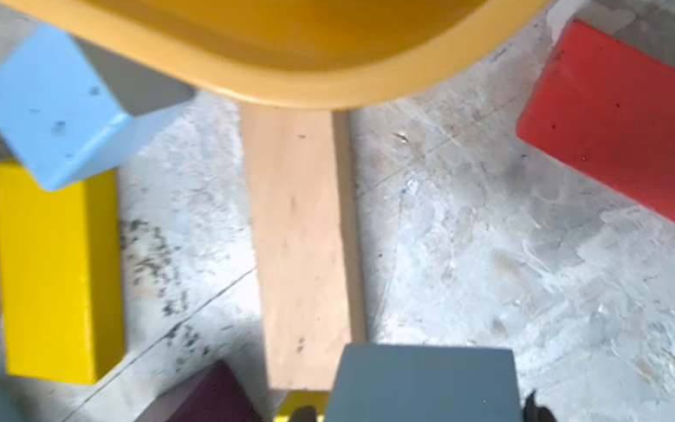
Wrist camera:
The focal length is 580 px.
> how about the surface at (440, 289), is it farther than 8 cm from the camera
yes
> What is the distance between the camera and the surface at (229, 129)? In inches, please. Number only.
6.6
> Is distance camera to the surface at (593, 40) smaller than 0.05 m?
no
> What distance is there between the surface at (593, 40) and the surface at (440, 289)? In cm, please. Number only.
7.5
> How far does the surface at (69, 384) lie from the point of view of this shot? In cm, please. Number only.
20.7
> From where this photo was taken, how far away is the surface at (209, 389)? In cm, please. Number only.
17.9
